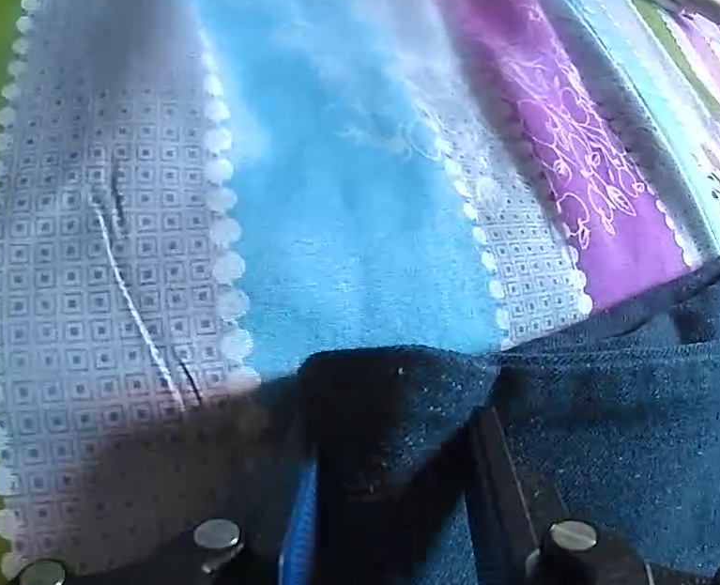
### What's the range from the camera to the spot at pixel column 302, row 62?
0.172m

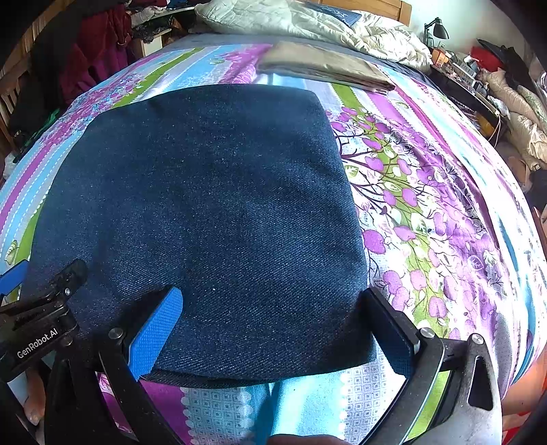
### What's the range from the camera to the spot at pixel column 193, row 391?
0.093m

